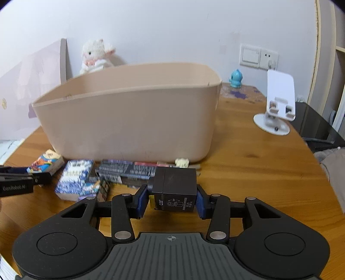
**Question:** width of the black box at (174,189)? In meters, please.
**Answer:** ~0.034 meters

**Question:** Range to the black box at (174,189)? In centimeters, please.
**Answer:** ~11.8 centimeters

